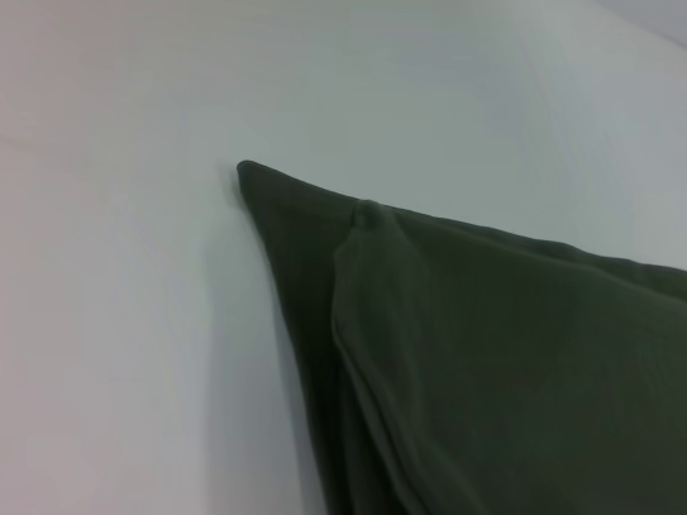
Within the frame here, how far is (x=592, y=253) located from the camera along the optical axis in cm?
43.1

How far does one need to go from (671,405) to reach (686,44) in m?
0.76

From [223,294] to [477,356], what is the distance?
0.11 m

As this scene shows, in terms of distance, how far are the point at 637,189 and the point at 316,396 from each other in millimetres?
367

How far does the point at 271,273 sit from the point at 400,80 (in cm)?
23.3

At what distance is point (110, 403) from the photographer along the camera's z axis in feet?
0.72

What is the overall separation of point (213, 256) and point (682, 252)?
33.9cm

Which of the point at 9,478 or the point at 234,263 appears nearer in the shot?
the point at 9,478

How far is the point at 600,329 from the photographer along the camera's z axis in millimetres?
370

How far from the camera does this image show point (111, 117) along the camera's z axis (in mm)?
315

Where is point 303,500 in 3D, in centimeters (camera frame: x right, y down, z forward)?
(-1.2, 7.1, 22.6)

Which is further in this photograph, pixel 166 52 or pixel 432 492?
pixel 166 52

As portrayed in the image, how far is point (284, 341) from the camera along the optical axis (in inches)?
10.59

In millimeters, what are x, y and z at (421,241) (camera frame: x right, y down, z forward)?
(36, -8, 352)

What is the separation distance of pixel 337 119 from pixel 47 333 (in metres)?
0.22

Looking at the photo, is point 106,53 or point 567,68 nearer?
point 106,53

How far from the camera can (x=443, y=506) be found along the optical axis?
0.24 metres

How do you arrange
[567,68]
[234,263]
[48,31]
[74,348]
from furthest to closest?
[567,68]
[48,31]
[234,263]
[74,348]

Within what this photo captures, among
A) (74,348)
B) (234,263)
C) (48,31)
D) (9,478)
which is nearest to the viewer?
(9,478)

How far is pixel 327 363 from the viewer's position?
0.873 ft

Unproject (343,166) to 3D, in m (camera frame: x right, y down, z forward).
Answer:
(0.000, -0.044, 0.373)

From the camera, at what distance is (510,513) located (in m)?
0.26

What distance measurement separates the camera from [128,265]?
25.9cm
